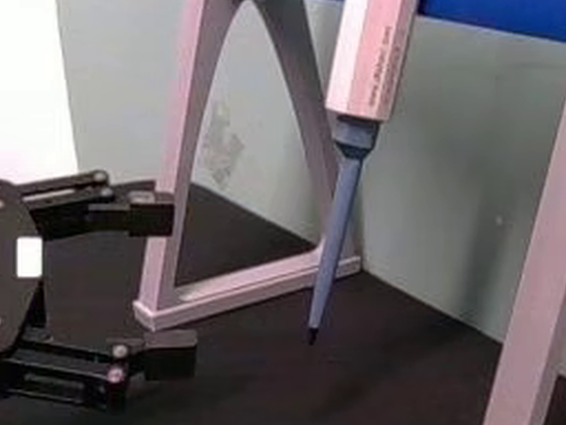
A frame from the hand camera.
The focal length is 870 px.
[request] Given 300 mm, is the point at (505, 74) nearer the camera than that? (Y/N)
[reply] N.
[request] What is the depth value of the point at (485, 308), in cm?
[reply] 53.5 cm.
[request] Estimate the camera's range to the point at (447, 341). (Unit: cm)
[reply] 52.6 cm.
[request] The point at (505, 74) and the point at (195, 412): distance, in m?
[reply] 0.252 m.
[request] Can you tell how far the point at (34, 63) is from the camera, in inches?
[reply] 41.9 in.
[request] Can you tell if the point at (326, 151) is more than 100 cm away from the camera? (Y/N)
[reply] N.
